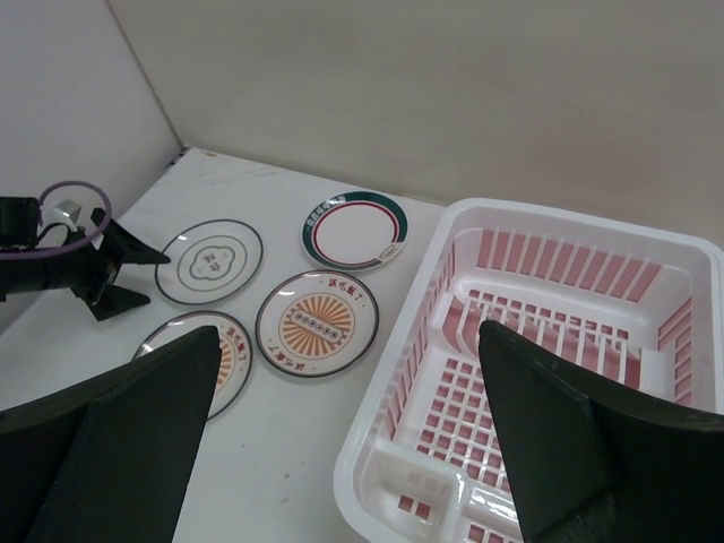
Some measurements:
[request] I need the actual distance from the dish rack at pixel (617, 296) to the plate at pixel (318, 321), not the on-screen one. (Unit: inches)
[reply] 16.2 in.
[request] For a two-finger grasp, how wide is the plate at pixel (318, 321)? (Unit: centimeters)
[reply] 17.5 cm.
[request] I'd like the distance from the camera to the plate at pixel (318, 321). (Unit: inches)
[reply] 25.4 in.
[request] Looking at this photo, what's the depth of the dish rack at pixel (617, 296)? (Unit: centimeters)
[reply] 59.8 cm.
